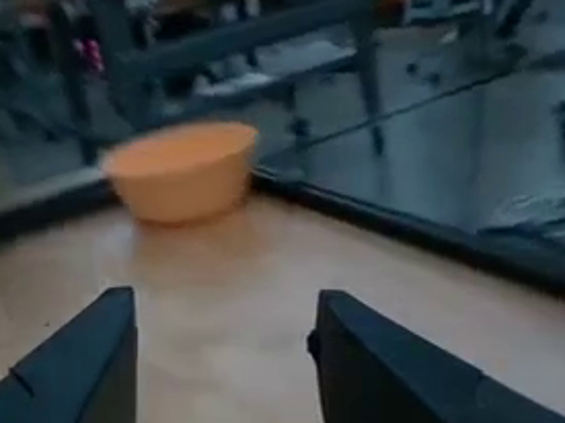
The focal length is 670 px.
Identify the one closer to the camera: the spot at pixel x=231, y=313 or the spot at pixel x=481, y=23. The spot at pixel x=231, y=313
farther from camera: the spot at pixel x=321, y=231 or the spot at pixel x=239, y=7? The spot at pixel x=239, y=7
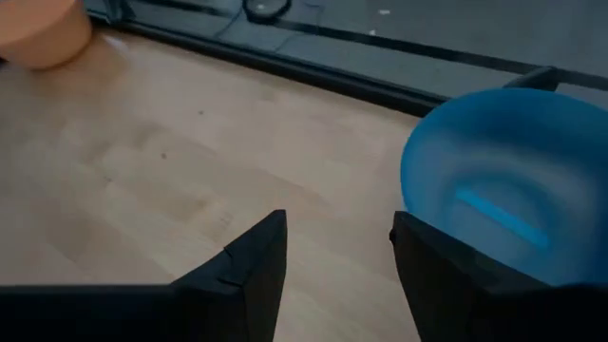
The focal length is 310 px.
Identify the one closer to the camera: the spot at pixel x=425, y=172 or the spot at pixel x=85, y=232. The spot at pixel x=425, y=172
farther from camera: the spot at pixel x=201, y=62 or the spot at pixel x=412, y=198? The spot at pixel x=201, y=62
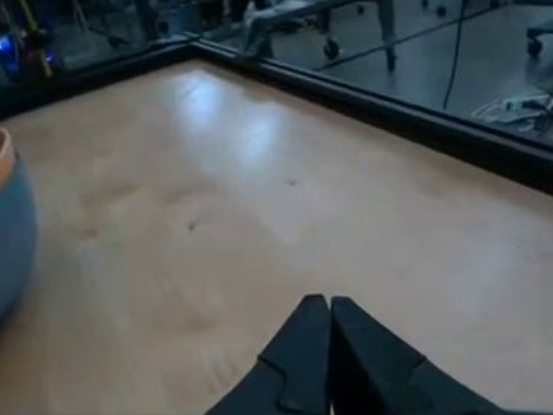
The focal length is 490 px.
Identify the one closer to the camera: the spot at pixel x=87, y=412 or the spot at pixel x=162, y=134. The spot at pixel x=87, y=412
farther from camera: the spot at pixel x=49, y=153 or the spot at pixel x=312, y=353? The spot at pixel x=49, y=153
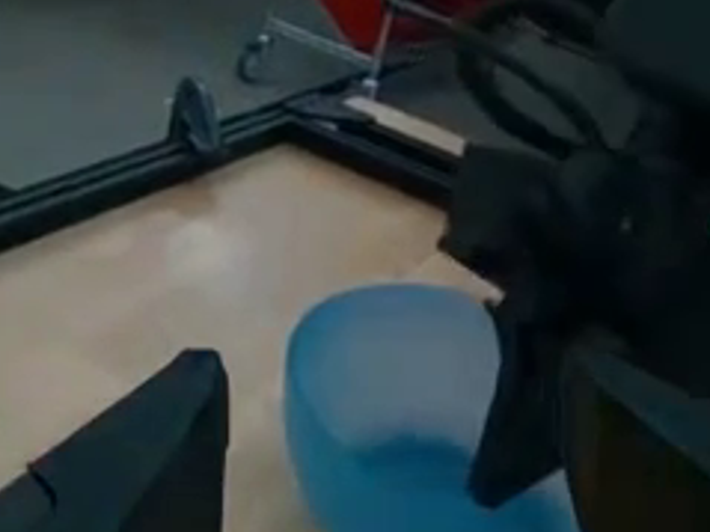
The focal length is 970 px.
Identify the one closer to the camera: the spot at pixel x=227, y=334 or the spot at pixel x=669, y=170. The spot at pixel x=669, y=170
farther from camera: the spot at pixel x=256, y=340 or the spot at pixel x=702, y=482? The spot at pixel x=256, y=340
